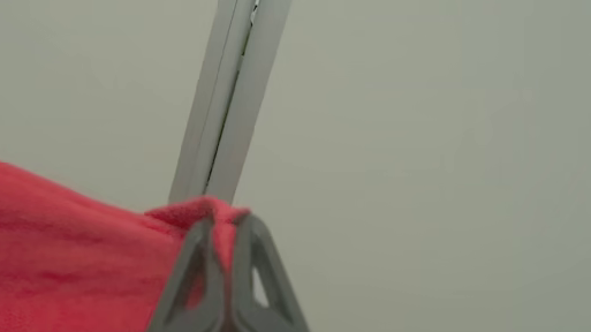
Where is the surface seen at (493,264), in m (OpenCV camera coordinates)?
(0.196, 0.100, 0.602)

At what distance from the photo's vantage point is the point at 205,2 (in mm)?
588

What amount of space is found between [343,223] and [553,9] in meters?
0.28

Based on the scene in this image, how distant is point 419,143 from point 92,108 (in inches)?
13.82

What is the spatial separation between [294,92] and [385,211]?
154 millimetres

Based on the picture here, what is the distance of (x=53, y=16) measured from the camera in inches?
23.68

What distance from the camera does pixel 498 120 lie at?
0.58 metres

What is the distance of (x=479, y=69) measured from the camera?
22.59 inches

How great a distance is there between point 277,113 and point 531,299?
31.8 cm

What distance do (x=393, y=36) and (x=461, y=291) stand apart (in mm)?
268

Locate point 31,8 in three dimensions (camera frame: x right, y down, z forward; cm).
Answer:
(-29.2, -17.5, 60.2)

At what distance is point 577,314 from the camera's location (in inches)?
23.73

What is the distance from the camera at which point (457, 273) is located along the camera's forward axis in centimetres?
60.7

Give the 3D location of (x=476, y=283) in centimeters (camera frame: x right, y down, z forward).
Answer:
(18.1, 12.0, 60.6)

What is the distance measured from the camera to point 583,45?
22.14 inches

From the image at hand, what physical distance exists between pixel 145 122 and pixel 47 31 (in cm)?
14.9

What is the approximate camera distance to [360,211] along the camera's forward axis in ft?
1.99

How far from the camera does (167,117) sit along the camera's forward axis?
0.61m
